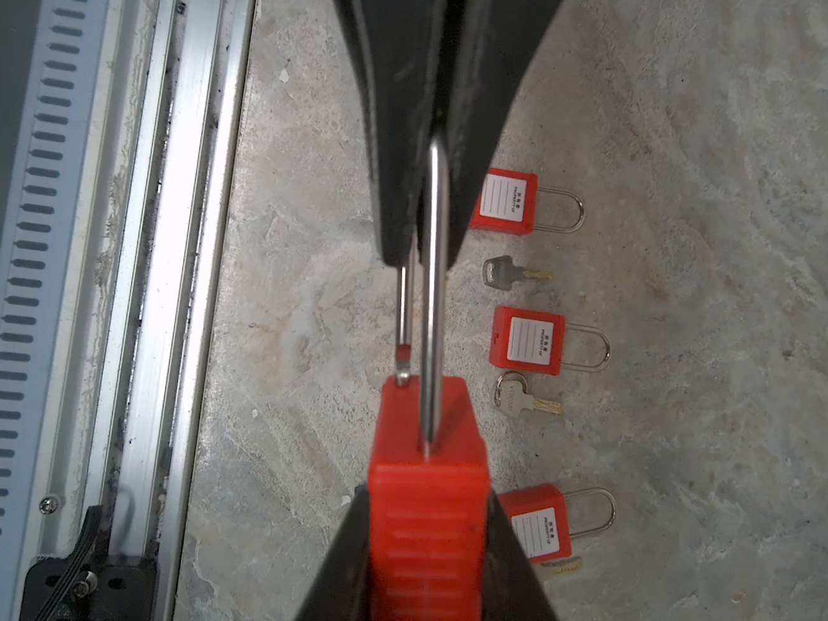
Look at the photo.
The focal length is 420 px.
Which way does the shackle near (434, 291) have to go in the picture to reach the small silvery key near (518, 398)? Up or down? Down
What's the horizontal direction, as seen in this image, that the small silvery key near (518, 398) should be moved to line up with the gripper? Left
is the small silvery key near (518, 398) farther from the camera than the shackle near (434, 291) or closer? one word please Farther
